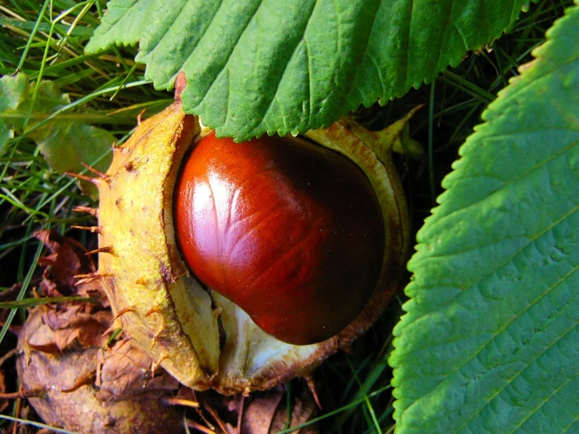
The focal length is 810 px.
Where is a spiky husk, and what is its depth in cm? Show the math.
Position in the image: (180, 298)
Edge pixels: (100, 254), (401, 275)
Apparent span = sqrt((401 - 100)**2 + (275 - 254)**2) = 302 px
Actual span ~ 5.3 cm
Distance = focal length * actual span / apparent span = 810 * 5.3 / 302 = 14.2 cm
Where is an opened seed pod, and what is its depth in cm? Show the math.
Position in the image: (249, 248)
Edge pixels: (99, 258), (407, 236)
Apparent span = sqrt((407 - 99)**2 + (258 - 236)**2) = 309 px
Actual span ~ 5.2 cm
Distance = focal length * actual span / apparent span = 810 * 5.2 / 309 = 13.6 cm
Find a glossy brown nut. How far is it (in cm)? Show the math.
Position in the image: (281, 232)
Edge pixels: (189, 157), (364, 302)
Apparent span = sqrt((364 - 189)**2 + (302 - 157)**2) = 227 px
Actual span ~ 3.8 cm
Distance = focal length * actual span / apparent span = 810 * 3.8 / 227 = 13.6 cm
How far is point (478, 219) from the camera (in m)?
0.10
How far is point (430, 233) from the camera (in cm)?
10.2
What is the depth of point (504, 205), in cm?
10.2
